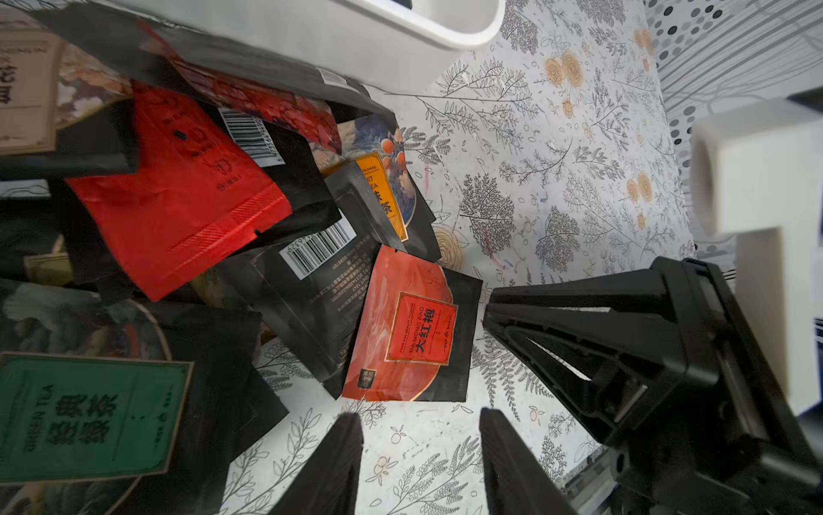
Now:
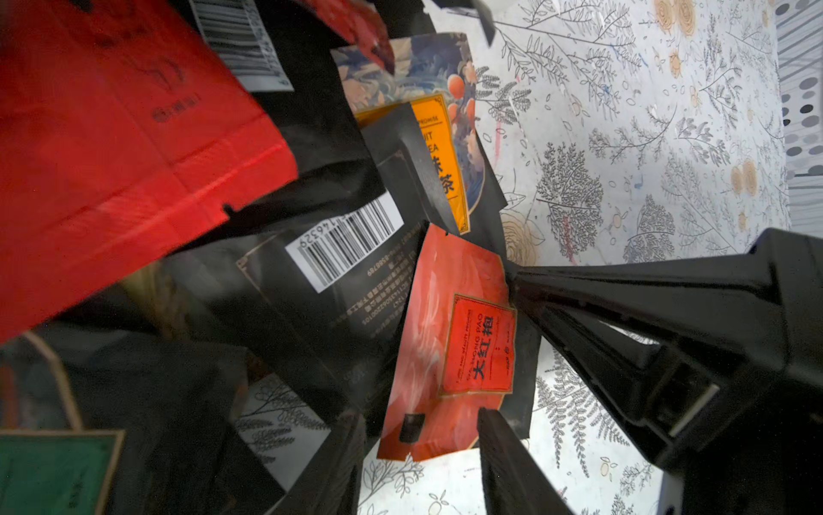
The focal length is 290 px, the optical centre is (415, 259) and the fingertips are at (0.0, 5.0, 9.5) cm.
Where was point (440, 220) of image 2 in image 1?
[384, 232]
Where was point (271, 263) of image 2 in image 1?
[270, 261]
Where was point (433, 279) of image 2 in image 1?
[384, 281]
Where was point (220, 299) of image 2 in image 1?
[241, 283]
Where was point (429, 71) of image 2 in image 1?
[368, 138]
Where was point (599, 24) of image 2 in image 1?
[501, 87]
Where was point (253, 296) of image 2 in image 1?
[260, 282]
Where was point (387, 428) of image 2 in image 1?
[348, 378]
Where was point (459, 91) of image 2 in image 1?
[390, 148]
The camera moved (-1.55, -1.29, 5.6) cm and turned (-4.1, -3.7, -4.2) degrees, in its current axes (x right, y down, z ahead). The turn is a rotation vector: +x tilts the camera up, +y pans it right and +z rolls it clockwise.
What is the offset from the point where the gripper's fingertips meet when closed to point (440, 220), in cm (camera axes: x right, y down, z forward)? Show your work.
In image 1: (384, 232)
Lens distortion: small
Corrected for the turn = (384, 232) rotated by (4.1, 3.7, 4.2) degrees = (405, 210)
Disparity in x = 405 - 440 = -35 px
Pixels from centre = 405 - 415 = -10 px
Depth = (focal length * move right - pixels from centre * move ahead) / disparity = (290 * (-1.55) - (-10) * 5.6) / (-35) = (-449.5 - (-56)) / (-35) = -393.5 / (-35) = 11.2 cm
Right of the camera = (x - centre x) * depth / focal length = (440 - 415) * 11.2 / 290 = 1.0 cm
Down from the camera = (y - centre y) * depth / focal length = (220 - 259) * 11.2 / 290 = -1.5 cm
From the fingertips = (right, down, depth) - fingertips = (1.0, -1.5, 11.2) - (0.0, 5.0, 9.5) = (1.0, -6.5, 1.7) cm
If I closed now, would that point be between the fingertips? no
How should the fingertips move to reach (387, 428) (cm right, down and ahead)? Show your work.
In image 1: (348, 378)
Lens distortion: small
Corrected for the turn = (348, 378) rotated by (4.1, 3.7, 4.2) degrees = (361, 349)
Disparity in y = 349 - 428 = -79 px
Pixels from centre = 349 - 259 = 90 px
Depth = (focal length * move down - pixels from centre * move ahead) / disparity = (290 * (-1.29) - 90 * 5.6) / (-79) = (-374.1 - 504) / (-79) = -878.1 / (-79) = 11.1 cm
Right of the camera ≈ -1.1 cm
Down from the camera ≈ 6.1 cm
From the fingertips = (right, down, depth) - fingertips = (-1.1, 6.1, 11.1) - (0.0, 5.0, 9.5) = (-1.1, 1.1, 1.6) cm
If I closed now, would that point be between the fingertips? maybe
